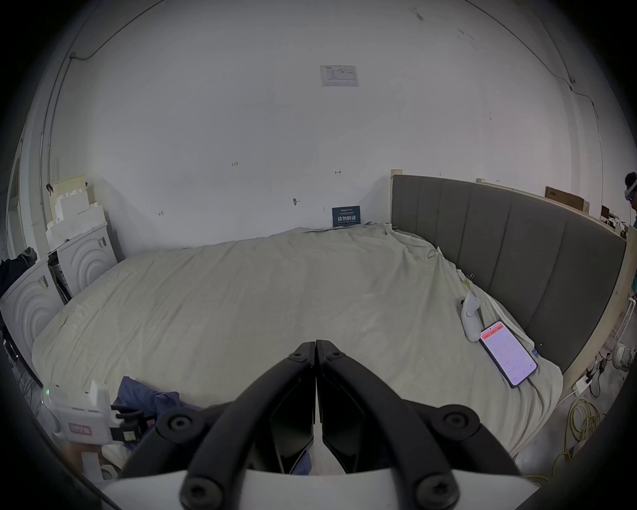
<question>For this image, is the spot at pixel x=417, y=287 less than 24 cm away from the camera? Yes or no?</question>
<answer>no</answer>
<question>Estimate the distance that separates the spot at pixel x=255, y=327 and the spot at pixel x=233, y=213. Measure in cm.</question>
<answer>91.3 cm</answer>
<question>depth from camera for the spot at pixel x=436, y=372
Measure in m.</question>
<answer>0.277 m</answer>
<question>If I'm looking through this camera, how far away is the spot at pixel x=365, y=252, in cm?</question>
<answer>75.0 cm</answer>
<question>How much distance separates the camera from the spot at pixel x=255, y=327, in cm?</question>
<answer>44.2 cm</answer>
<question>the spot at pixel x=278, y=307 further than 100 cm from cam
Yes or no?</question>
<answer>no</answer>
